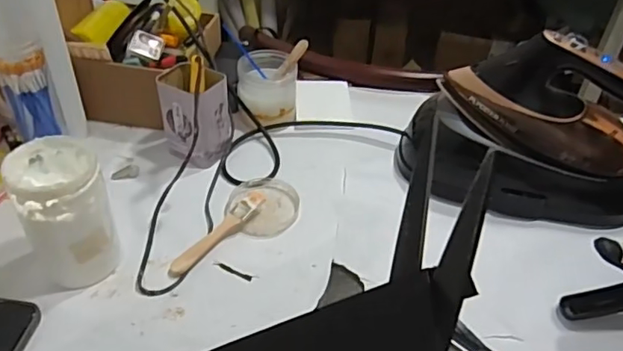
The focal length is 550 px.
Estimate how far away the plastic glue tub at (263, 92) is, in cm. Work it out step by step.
Opposite edges: (266, 49), (266, 125)
Physical size across the view: about 11.0 cm
Apparent size = 125 - 49 = 76 px
Distance = focal length * physical size / apparent size = 550 * 11.0 / 76 = 79.6 cm
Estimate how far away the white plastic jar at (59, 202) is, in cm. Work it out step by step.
Opposite edges: (36, 138), (86, 287)
Physical size across the view: about 16.0 cm
Apparent size = sqrt((86 - 36)^2 + (287 - 138)^2) = 157 px
Distance = focal length * physical size / apparent size = 550 * 16.0 / 157 = 56.1 cm
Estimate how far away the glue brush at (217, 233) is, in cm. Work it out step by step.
Opposite edges: (170, 277), (263, 193)
Physical size across the view: about 14.2 cm
Apparent size = sqrt((263 - 170)^2 + (277 - 193)^2) = 125 px
Distance = focal length * physical size / apparent size = 550 * 14.2 / 125 = 62.5 cm
